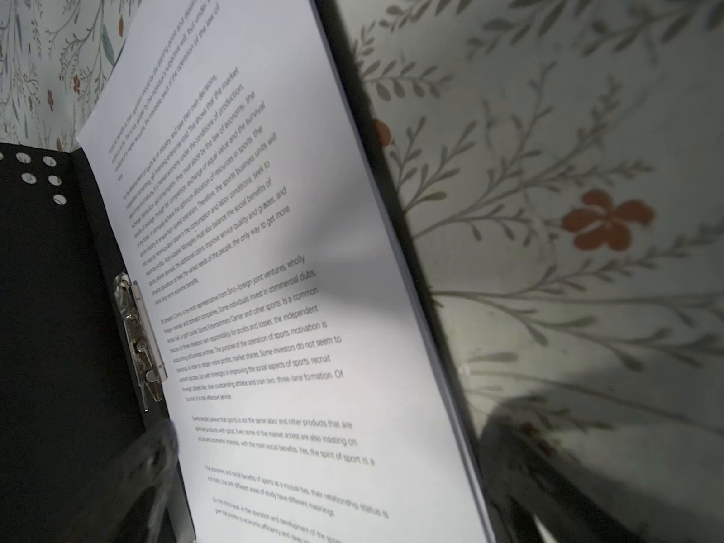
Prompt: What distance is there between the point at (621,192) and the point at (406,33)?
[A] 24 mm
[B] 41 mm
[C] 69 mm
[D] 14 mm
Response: C

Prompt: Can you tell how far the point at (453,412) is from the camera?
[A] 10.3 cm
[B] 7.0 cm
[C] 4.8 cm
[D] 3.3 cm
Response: A

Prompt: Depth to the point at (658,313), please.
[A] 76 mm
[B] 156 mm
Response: A

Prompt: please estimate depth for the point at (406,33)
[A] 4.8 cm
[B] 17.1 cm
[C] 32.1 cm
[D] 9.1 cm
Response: D

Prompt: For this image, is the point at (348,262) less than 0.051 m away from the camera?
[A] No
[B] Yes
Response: A

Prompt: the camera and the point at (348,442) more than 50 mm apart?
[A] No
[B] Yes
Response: B

